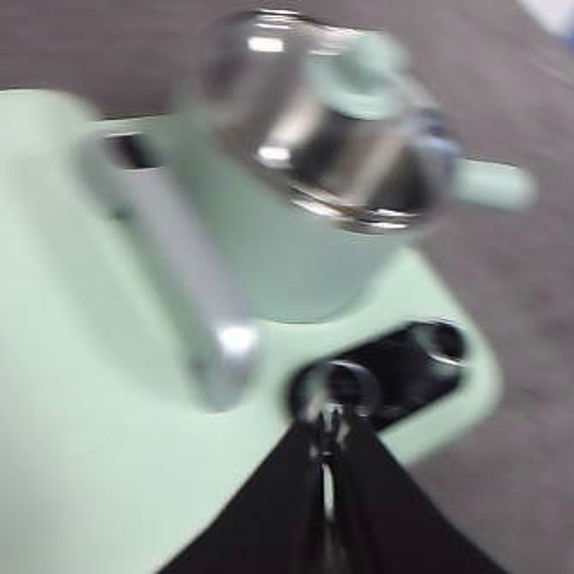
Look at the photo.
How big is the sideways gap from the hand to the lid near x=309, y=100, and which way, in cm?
left: 1.1 centimetres

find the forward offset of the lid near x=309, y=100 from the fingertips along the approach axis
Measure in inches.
around 12.1 inches

